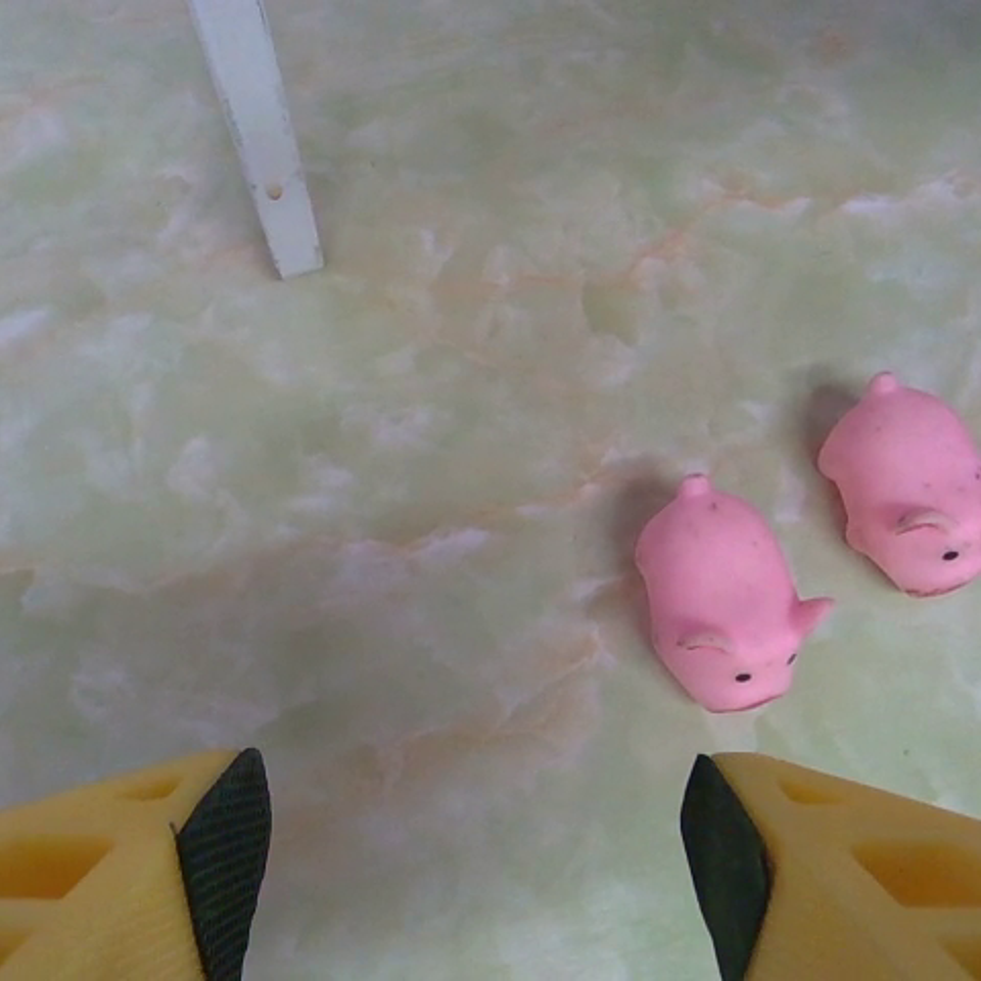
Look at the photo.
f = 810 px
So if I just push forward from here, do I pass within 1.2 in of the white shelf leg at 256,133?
nope

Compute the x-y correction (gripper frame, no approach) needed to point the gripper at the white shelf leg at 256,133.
Go 45 mm left and 57 mm up.

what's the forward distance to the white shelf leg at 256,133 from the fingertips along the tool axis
Something like 102 mm.

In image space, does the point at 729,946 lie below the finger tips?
Yep.

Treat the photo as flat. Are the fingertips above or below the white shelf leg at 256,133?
In the photo, the fingertips are below the white shelf leg at 256,133.

